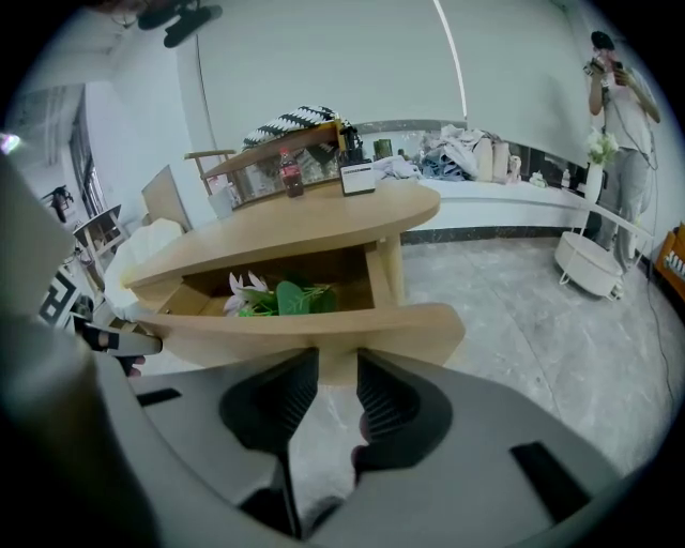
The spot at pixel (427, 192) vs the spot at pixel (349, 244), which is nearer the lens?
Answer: The spot at pixel (349, 244) sits closer.
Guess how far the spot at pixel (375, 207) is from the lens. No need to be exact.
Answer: Roughly 22 centimeters.
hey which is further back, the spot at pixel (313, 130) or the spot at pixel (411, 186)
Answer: I'd go with the spot at pixel (313, 130).
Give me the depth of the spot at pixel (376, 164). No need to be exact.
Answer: 93 centimeters from the camera.
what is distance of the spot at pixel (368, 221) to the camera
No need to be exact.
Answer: The depth is 17 centimeters.
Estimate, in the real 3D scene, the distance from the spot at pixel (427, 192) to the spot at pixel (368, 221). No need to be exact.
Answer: Close to 17 centimeters.
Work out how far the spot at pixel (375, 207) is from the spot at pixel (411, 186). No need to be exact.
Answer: approx 17 centimeters
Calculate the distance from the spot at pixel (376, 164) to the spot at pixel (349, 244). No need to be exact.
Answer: The distance is about 105 centimeters.
